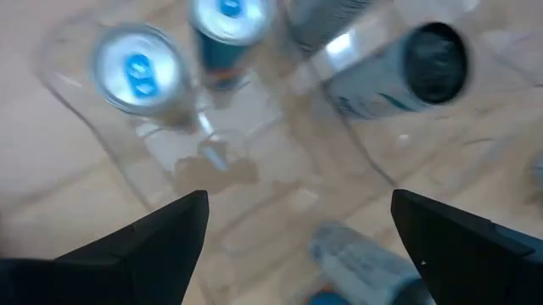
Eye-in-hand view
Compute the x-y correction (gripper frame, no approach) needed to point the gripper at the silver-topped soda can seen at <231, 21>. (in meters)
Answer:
0.037 left, 0.075 up
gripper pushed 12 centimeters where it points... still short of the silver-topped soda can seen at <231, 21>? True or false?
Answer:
False
